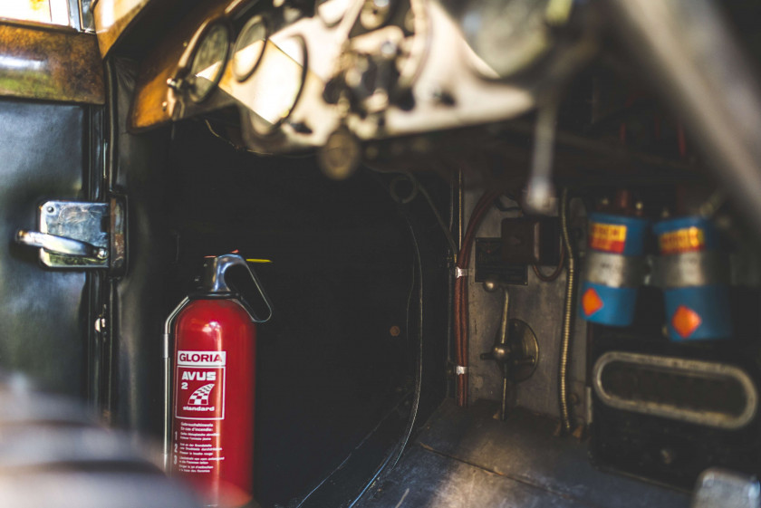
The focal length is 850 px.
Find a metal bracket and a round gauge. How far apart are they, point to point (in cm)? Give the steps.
Metal bracket: pixel (81, 234), depth ~ 111.5 cm
Round gauge: pixel (277, 82), depth ~ 92.1 cm
Offset across the image ~ 32.4 cm
Depth offset = 111.5 - 92.1 = 19.4 cm
Total distance = sqrt(offset across the image**2 + depth offset**2) = sqrt(32.4**2 + 19.4**2) = 37.8 cm
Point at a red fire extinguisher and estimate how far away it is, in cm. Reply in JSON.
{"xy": [213, 386], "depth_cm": 114.3}
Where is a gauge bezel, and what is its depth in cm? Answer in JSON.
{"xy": [296, 100], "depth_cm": 89.8}
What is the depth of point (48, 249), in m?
1.081
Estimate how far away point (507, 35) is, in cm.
71.0
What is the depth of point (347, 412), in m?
1.331
